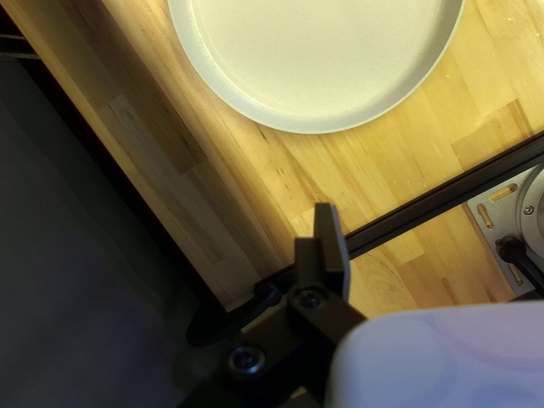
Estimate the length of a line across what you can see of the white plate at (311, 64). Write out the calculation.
Real span ≈ 21.3 cm
Opposite edges: (193, 66), (433, 66)
Apparent span = 433 - 193 = 240 px
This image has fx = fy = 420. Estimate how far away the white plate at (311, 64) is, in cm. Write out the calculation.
Depth = focal length × real span / apparent span = 420 × 21.3 / 240 = 37.3 cm
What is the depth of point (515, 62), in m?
0.375
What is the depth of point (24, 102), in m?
0.489
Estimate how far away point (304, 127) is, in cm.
39.5
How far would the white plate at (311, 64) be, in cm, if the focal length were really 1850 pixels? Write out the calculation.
Depth = focal length × real span / apparent span = 1850 × 21.3 / 240 = 164.2 cm
